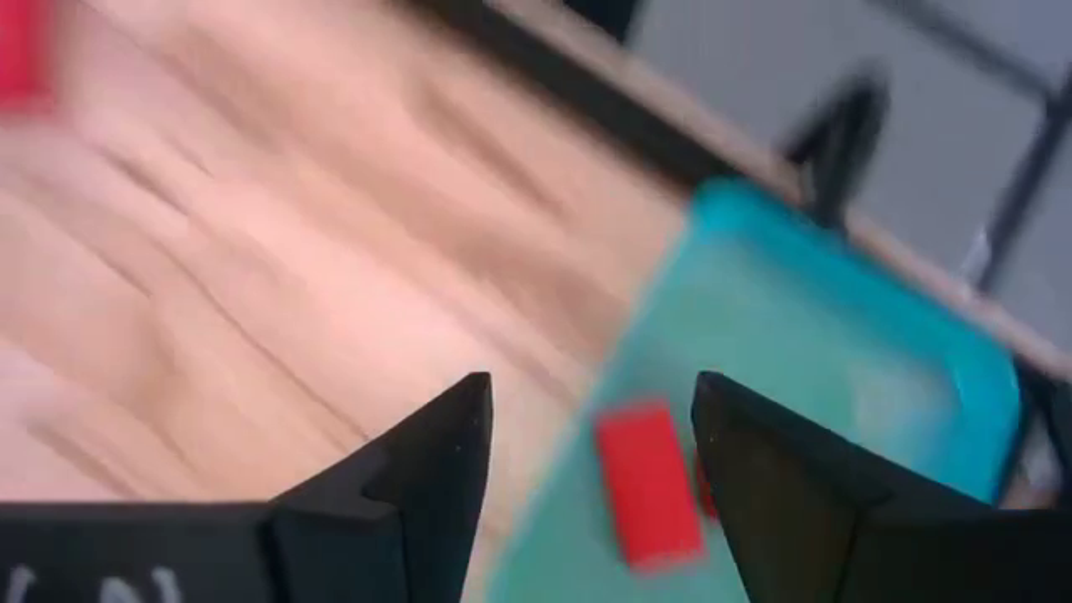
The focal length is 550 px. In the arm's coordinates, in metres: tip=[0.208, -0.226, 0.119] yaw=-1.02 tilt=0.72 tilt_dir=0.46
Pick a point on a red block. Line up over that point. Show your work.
Red block: pixel (647, 483)
Going straight down, the gripper lands at: (543, 455)
Error right in the image ≈ 0.039 m
Error up in the image ≈ -0.012 m
Image right, in the arm's axes = (cos(yaw), sin(yaw)) = (cos(-1.02), sin(-1.02)) = (0.523, -0.852)
Image up, in the arm's axes = (-sin(yaw), cos(yaw)) = (0.852, 0.523)
Move = error right × image right + error up × image up = 0.039 × (0.523, -0.852) + (-0.012) × (0.852, 0.523) = (0.010, -0.040) m
Goal = tip + move = (0.208, -0.226) + (0.010, -0.040) = (0.218, -0.266) m
Distance to move = √(0.010² + (-0.040)²) = 0.041 m
Lined up to begin with (within 0.02 m)? 0.041 ≥ 0.02, so no
